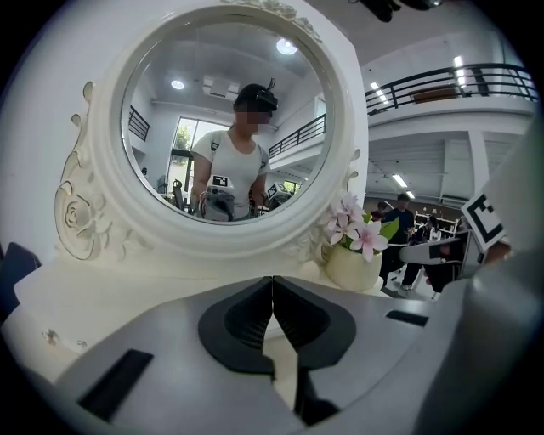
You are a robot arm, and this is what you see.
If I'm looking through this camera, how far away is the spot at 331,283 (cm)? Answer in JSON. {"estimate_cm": 23.1}
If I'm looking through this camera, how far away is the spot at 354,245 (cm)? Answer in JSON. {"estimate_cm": 20.3}
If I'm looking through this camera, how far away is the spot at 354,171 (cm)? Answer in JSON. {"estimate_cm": 28.1}
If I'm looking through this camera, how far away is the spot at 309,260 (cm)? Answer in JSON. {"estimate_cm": 27.4}
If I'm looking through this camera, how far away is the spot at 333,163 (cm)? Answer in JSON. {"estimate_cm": 25.6}
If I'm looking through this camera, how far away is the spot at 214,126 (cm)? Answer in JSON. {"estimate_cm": 360.5}
